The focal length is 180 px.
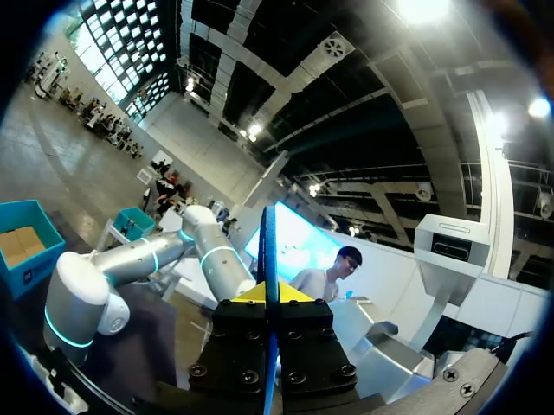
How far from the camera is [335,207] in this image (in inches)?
275.87

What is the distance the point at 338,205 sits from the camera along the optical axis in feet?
22.623

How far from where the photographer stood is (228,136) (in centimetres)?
700.0

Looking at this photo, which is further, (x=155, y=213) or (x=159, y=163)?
(x=159, y=163)

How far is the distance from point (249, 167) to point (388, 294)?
22.121 feet

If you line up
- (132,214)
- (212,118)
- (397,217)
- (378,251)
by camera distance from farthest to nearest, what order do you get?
(212,118) → (397,217) → (378,251) → (132,214)

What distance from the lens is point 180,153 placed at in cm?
622.0

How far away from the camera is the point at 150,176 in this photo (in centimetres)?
555.5

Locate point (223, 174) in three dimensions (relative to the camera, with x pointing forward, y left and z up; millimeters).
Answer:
(6945, 2041, 1490)

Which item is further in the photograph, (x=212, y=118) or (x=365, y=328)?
(x=212, y=118)

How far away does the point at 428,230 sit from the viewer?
266mm

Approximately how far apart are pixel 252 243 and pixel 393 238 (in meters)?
6.341

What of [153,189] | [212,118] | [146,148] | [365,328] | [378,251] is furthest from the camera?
[212,118]

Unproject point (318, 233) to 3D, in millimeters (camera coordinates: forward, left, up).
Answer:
(1943, -462, -229)

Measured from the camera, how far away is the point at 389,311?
164.2cm

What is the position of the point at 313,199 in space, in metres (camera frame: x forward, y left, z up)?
(7.654, -1.624, 0.535)

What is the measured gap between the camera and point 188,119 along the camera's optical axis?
628.1cm

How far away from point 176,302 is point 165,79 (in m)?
8.167

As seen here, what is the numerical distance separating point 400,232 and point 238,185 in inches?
252.81

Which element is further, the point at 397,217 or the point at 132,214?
the point at 397,217

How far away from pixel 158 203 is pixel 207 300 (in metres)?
2.566

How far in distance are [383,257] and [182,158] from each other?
709.2 cm

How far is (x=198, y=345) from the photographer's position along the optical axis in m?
1.449
